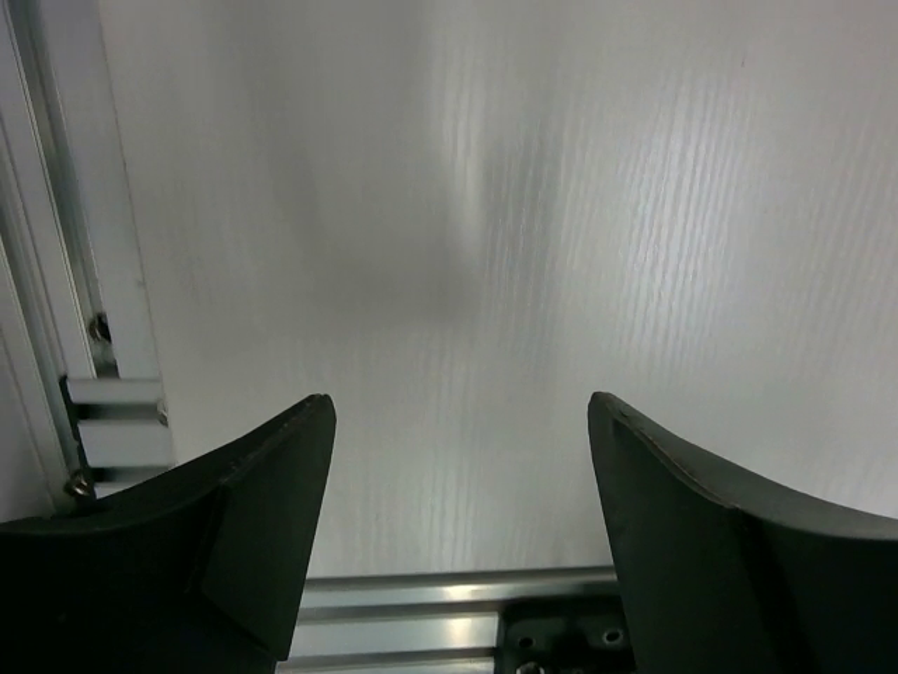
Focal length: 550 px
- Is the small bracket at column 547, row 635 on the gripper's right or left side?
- Right, as far as I can tell.
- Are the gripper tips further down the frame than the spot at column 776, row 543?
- No.
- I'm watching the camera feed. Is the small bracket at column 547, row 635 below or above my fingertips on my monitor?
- In the picture, the small bracket at column 547, row 635 is below the fingertips.
